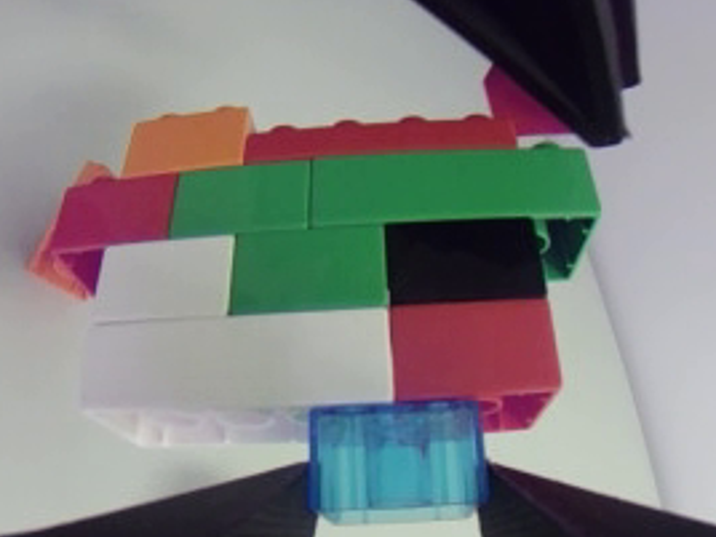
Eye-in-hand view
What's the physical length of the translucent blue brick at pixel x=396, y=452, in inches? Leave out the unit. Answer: 1.2
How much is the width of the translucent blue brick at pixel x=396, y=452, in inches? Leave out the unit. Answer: 0.8
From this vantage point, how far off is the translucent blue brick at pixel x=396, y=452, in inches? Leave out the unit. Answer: 4.1
